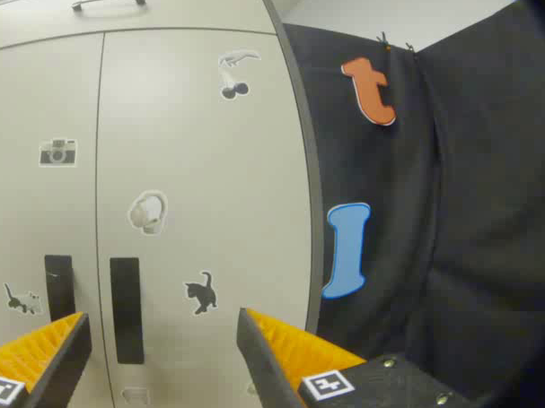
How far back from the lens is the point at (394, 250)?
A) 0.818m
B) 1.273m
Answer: A)
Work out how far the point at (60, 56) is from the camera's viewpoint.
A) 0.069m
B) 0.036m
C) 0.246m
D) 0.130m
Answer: C)
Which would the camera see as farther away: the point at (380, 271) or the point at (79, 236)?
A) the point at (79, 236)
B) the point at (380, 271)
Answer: B)
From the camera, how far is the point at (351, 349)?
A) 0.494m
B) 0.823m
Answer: B)
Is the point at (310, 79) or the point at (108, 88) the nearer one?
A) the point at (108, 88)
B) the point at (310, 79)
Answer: A)
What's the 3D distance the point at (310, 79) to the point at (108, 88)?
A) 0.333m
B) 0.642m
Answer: B)
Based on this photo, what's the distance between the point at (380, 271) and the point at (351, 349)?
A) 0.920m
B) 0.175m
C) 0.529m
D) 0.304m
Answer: D)
